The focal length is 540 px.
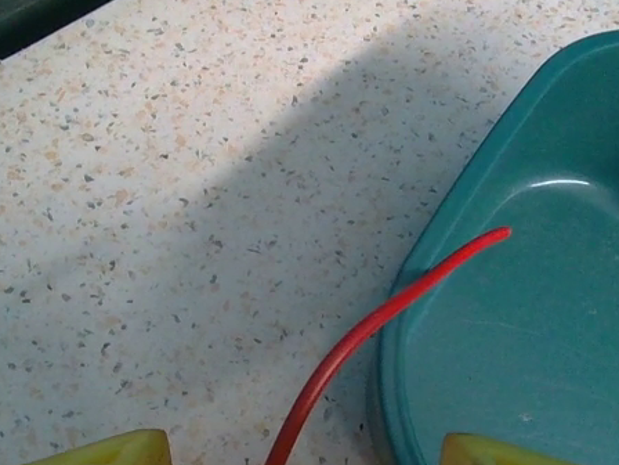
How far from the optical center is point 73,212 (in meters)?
0.188

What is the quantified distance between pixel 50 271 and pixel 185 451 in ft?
0.247

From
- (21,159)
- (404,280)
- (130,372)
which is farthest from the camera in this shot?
(21,159)

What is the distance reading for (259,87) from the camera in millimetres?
219

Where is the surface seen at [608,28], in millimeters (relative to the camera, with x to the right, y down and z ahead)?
(138, -94, 255)

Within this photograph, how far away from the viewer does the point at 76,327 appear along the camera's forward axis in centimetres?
17.2

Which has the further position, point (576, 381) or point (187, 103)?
point (187, 103)

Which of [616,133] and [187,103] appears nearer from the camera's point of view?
[616,133]

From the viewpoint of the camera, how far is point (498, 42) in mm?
243

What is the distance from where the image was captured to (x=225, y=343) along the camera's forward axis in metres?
0.175

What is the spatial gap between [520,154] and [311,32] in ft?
0.339

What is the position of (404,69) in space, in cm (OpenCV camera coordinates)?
(4.0, -6.8, 23.1)

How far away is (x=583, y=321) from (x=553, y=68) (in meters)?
0.091

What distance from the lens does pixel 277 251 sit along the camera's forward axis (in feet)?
0.626

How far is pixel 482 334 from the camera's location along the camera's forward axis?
0.183m

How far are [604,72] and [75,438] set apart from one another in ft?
0.636

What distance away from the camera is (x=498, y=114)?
0.227 meters

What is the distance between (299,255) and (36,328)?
90mm

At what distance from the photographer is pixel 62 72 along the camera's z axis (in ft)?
0.692

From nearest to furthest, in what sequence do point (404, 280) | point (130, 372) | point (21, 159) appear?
point (404, 280), point (130, 372), point (21, 159)

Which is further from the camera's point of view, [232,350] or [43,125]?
[43,125]

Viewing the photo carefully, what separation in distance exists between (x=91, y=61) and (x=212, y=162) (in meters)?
0.066

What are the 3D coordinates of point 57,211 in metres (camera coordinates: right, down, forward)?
(-0.089, -0.007, 0.188)
